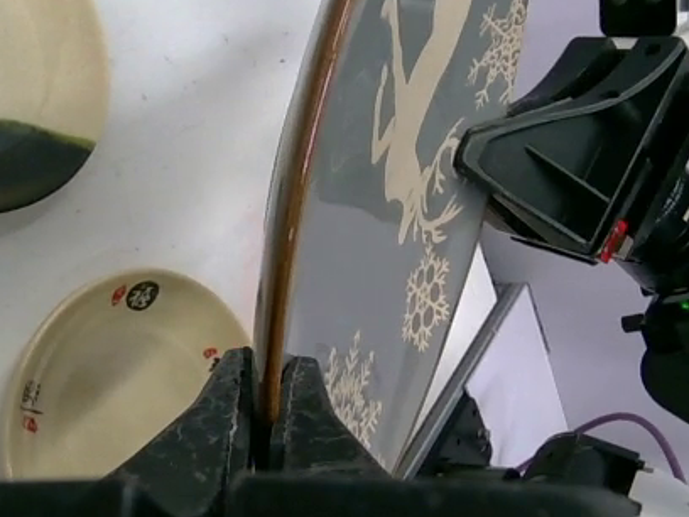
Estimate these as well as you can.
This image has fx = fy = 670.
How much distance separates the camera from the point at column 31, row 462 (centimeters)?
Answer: ~26.3 centimeters
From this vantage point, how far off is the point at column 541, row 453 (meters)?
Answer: ~0.484 meters
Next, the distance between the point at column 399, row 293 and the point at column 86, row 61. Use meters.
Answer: ~0.202 meters
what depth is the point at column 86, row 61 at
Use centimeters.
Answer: ~31.9 centimeters
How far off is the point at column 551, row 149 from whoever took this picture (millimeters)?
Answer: ~270 millimeters
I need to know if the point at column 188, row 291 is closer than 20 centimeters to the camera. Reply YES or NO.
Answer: NO
